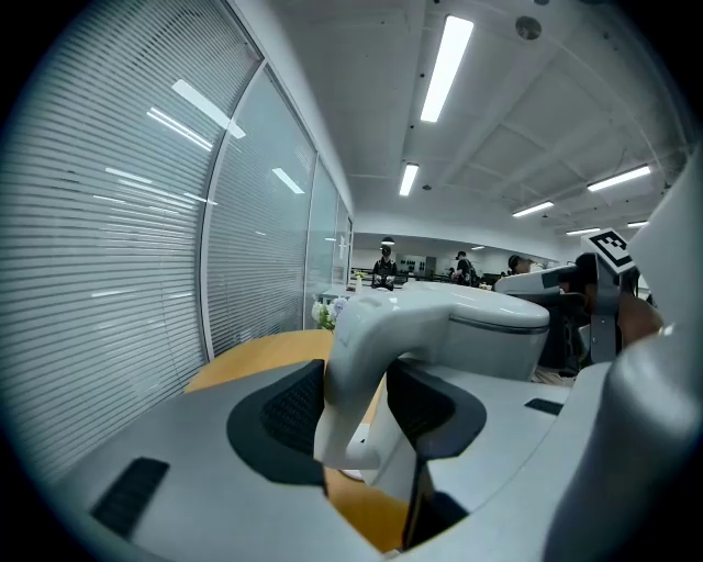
depth at point (233,245)	0.67m.
est. distance the handle seen at (368,361) to point (233,245)	0.84m.
point (339,212) distance to camera	2.54m.
which farther the handle seen at (368,361) vs point (277,234)	Point (277,234).
